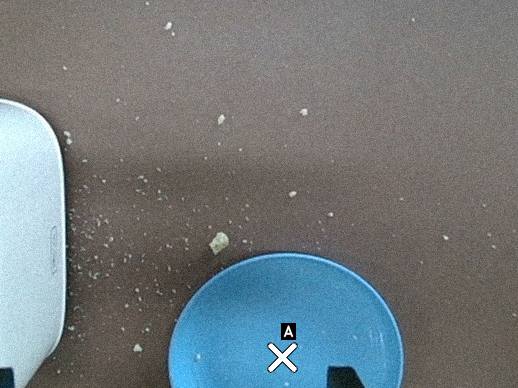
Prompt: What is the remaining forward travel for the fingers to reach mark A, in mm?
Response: 289 mm

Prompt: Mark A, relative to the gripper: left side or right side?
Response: right

